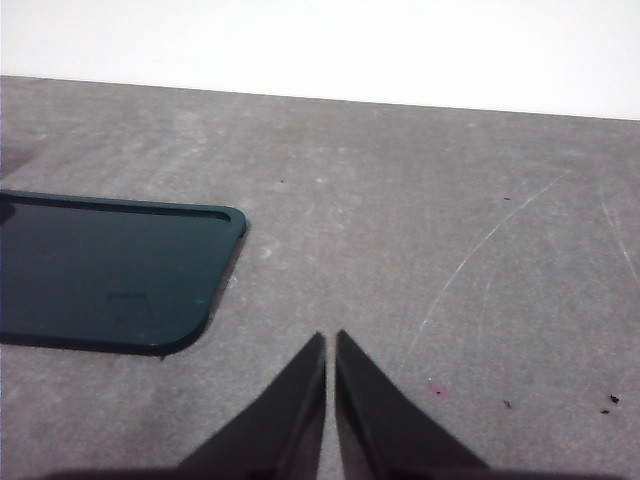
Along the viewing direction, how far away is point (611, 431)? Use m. Approximately 0.235 meters
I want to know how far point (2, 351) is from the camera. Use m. Approximately 0.260 meters
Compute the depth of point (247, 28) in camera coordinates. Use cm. Approximately 64.6 centimeters
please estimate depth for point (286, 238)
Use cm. Approximately 37.2 centimeters
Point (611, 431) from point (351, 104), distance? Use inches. Approximately 21.6 inches
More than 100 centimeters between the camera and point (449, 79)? No
